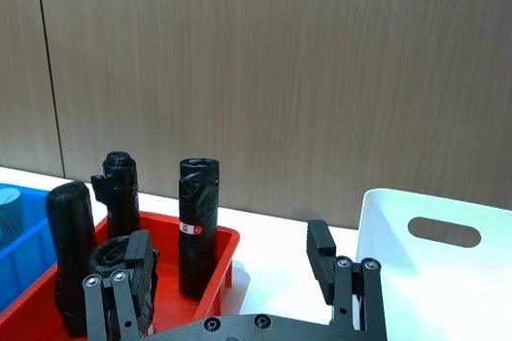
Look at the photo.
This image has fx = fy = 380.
I'd like the real length of the black roll located at (199, 175), please. Roughly is fine. Based on the photo, the length of the black roll located at (199, 175) is estimated at 6 inches.
Tell me if the black roll located at (199, 175) would slide into a 0.7 inches opening without touching the sides. Reply YES or NO. NO
Depth reading at the red tray? Roughly is fine. The estimated depth of the red tray from the camera is 14 inches.
